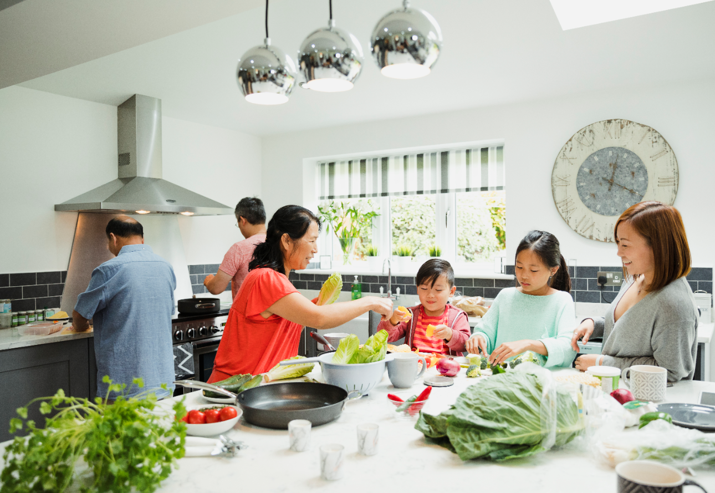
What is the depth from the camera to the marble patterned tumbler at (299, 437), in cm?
112.0
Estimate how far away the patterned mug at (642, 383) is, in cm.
145.6
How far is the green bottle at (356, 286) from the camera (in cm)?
469.1
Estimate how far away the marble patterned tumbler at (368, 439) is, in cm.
109.8
